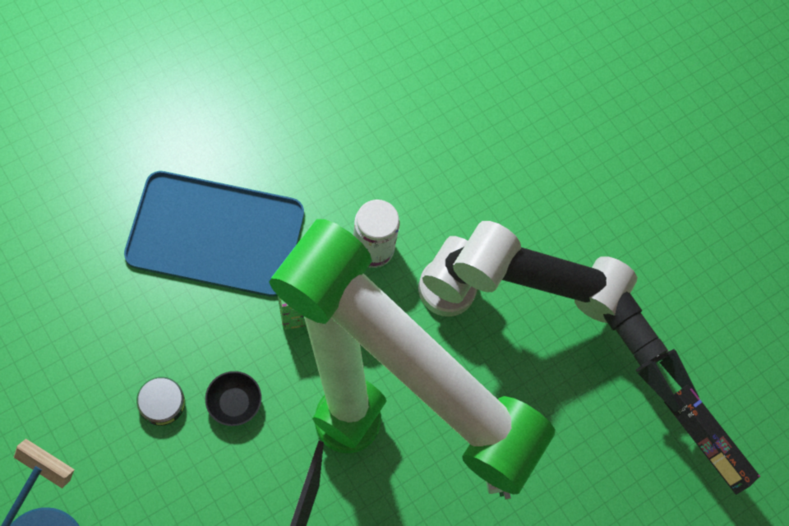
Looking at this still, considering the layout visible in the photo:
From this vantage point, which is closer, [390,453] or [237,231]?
[390,453]

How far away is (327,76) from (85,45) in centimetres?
51.0

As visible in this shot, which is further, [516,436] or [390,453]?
[390,453]

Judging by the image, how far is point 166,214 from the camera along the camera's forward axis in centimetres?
212.2

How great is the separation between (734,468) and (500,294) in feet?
1.781

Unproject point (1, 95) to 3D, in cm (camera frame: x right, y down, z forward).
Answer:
(-80.1, -34.1, 219.0)

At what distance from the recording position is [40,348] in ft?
6.582

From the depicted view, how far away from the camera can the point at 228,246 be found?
2.107 m

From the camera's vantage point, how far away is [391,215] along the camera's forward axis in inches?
78.71

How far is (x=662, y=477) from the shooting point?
201.4 centimetres

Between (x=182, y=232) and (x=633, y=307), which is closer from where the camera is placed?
(x=633, y=307)

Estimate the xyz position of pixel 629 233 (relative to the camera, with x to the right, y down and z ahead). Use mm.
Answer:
(479, -60, 2193)

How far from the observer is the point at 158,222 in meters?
2.114

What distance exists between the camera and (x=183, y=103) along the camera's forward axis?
2217 millimetres

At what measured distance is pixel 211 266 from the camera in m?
2.089

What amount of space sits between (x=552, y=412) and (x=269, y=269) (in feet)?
2.003

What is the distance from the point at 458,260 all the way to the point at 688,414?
19.74 inches
